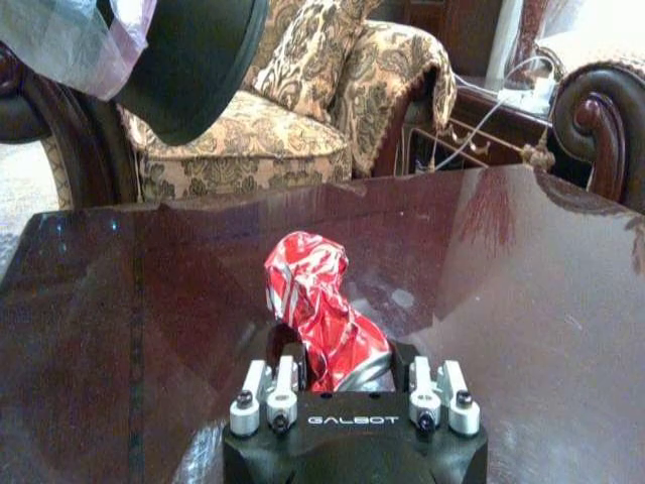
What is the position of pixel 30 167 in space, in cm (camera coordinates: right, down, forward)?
(-151.5, -30.8, 166.5)

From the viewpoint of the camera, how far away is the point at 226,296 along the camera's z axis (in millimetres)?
266

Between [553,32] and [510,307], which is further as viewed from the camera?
[553,32]

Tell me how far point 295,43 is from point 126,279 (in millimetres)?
965

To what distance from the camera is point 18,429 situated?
17.0 cm

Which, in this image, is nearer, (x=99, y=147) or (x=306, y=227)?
(x=306, y=227)

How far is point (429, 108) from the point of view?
0.985 m

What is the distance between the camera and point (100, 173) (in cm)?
69.3

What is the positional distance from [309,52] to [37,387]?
971 mm

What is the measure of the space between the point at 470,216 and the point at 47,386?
0.438 m

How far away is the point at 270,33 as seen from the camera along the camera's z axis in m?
1.259

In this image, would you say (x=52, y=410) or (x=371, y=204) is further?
(x=371, y=204)

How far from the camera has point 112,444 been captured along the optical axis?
0.551 feet

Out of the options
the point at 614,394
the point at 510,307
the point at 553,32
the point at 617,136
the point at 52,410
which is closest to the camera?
the point at 52,410

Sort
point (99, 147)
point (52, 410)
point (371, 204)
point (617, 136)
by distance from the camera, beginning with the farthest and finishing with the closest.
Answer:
point (617, 136), point (99, 147), point (371, 204), point (52, 410)

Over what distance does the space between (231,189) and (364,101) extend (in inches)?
16.75

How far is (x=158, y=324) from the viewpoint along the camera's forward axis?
0.771ft

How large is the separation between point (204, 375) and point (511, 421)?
19.3cm

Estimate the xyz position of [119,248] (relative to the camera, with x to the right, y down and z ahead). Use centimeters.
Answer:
(-19.2, 0.0, 30.1)

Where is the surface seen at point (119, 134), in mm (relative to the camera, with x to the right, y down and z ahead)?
(-437, -180, 687)

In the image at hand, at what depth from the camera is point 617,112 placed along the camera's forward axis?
864mm

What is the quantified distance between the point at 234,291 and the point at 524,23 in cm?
206.4

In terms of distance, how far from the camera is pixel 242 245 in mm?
325
